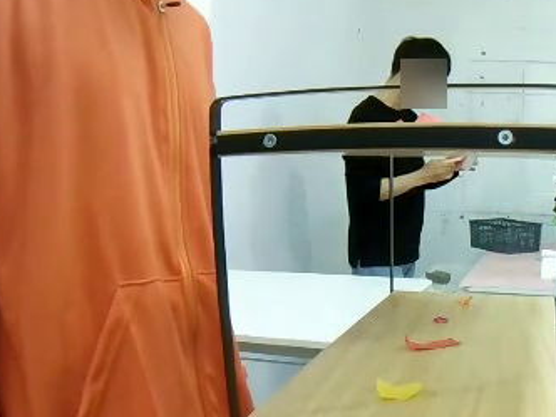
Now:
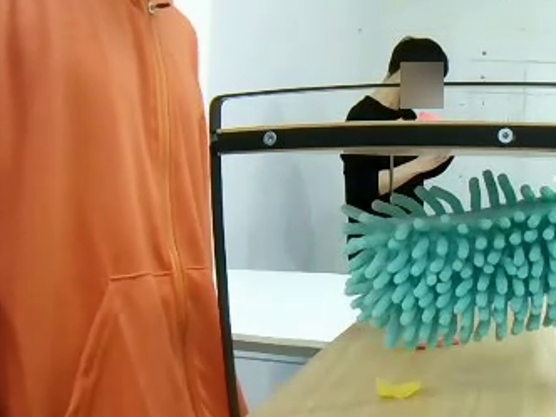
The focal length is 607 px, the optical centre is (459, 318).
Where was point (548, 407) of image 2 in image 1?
[548, 408]
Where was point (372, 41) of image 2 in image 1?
[372, 41]
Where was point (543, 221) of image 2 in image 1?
moved
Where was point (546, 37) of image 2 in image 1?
[546, 37]
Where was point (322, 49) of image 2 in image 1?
[322, 49]
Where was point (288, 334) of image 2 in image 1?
[289, 334]
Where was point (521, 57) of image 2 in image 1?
[521, 57]
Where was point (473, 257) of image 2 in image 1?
moved
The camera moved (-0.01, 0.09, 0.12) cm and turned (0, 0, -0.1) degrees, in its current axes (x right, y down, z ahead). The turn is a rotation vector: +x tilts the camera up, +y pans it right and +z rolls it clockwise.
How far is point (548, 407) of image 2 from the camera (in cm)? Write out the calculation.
Match in image 1: (548, 408)
Lens distortion: small
Without the rotation = (548, 408) rotated by (0, 0, 0.1) degrees = (548, 408)
Parallax in y = 408 - 407 = 1 px, too small to triangulate
Depth by eye ≈ 39.7 cm
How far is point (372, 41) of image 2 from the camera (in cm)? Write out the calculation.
Match in image 1: (372, 41)
Lens distortion: too large to triangulate
Depth by eye ≈ 338.2 cm
